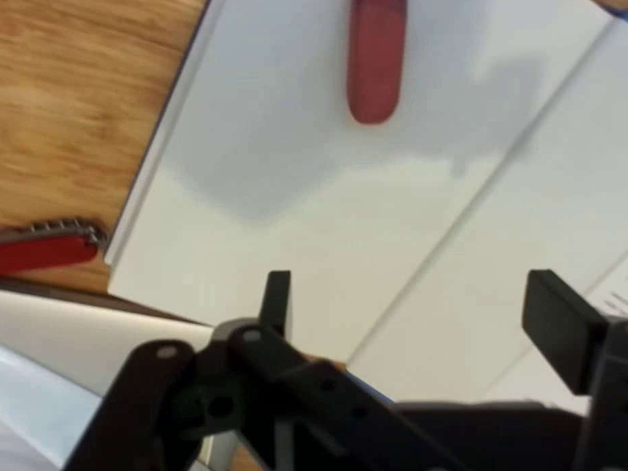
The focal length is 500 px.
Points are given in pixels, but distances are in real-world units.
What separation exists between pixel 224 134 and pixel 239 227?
0.049m

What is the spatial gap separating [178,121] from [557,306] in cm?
16.7

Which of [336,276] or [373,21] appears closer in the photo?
[373,21]

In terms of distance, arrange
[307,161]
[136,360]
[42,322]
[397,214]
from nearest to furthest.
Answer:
[136,360] → [307,161] → [397,214] → [42,322]

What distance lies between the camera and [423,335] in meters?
0.280

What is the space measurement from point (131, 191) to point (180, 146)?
0.057 metres

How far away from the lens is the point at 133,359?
0.357 feet

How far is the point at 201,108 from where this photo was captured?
0.216 m

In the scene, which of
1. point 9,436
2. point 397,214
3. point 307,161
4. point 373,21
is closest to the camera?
point 373,21

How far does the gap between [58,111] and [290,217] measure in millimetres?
122

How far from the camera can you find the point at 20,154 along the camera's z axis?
0.815ft

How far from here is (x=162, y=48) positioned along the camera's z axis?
0.748 feet

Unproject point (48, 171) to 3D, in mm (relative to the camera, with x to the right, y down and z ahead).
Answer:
(-135, -33, 255)

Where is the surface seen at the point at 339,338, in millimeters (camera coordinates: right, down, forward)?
(15, 62, 297)

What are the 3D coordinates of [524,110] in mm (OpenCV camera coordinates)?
(97, -58, 229)

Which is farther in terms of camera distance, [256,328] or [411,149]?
[411,149]

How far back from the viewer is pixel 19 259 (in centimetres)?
26.2

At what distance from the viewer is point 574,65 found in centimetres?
21.9

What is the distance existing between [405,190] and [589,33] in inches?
4.02

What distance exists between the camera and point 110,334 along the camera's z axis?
30.1cm

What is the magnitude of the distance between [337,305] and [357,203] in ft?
0.218

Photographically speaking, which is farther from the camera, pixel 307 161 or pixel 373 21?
pixel 307 161

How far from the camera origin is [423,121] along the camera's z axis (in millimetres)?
227
